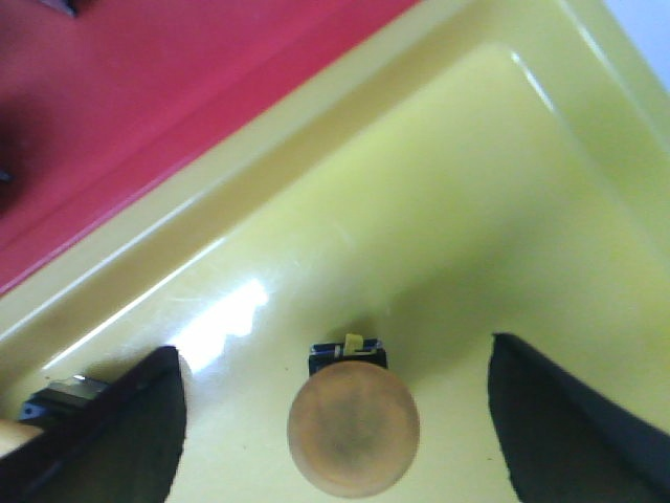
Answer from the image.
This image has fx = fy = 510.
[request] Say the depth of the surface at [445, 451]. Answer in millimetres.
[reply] 220
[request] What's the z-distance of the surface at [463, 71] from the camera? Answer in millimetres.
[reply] 229
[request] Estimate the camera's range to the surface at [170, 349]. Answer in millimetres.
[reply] 112
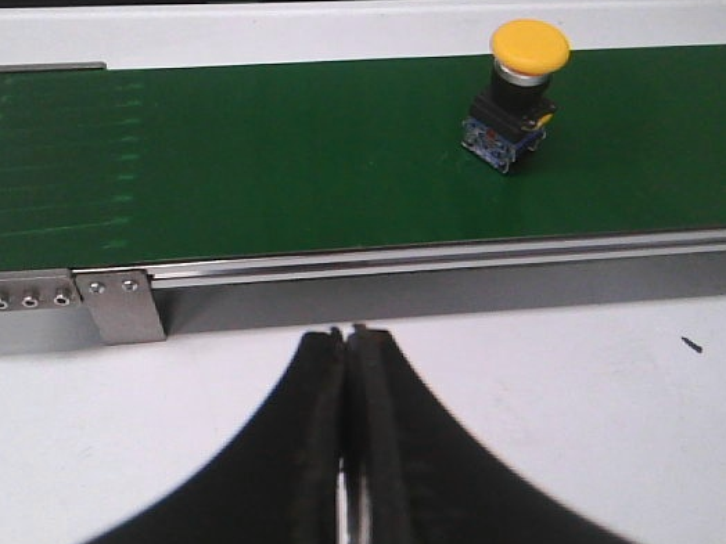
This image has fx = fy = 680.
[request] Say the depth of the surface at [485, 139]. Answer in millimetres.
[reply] 366
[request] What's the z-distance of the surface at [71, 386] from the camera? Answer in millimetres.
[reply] 366
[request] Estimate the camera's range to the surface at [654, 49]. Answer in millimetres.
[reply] 448
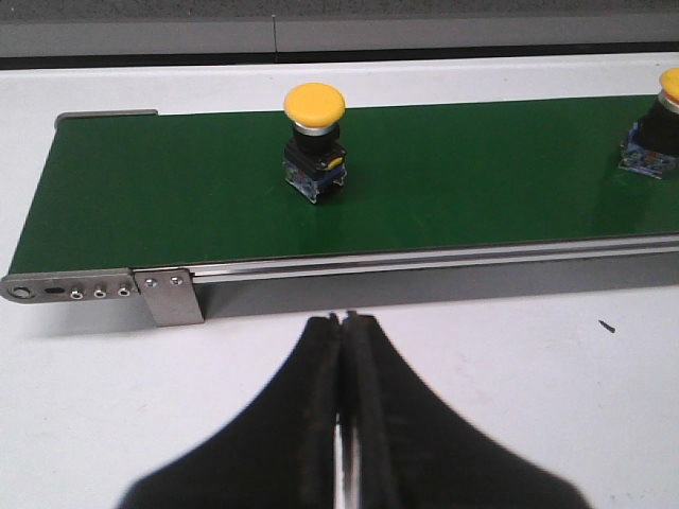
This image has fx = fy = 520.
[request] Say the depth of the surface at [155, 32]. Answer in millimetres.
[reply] 552
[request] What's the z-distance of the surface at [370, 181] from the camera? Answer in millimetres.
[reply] 382
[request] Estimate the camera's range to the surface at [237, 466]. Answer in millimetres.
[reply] 62
